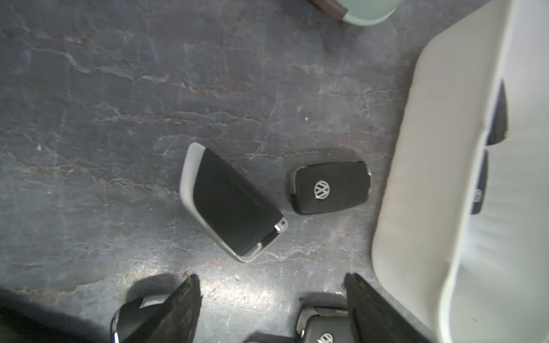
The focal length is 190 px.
In gripper-forward terms, how far away is the storage box at (430, 149) from the tips? Answer: Roughly 5.6 cm.
Say the move that gets the fingers lined up with the storage box at (430, 149). Answer: Right 10.3 cm; up 4.5 cm.
